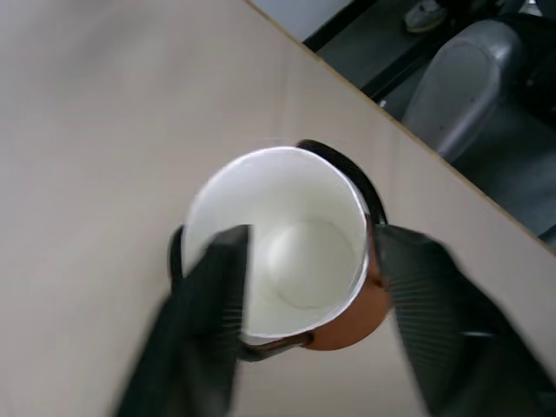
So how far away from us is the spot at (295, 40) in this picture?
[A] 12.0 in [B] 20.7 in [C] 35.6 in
[A] 12.0 in
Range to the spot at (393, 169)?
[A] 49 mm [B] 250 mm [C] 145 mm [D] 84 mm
[B] 250 mm
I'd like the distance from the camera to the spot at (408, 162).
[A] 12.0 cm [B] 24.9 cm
[B] 24.9 cm
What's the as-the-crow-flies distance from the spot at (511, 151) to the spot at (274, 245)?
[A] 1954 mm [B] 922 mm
[B] 922 mm
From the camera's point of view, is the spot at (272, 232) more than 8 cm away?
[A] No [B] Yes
[B] Yes
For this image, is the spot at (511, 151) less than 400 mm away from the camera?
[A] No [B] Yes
[A] No
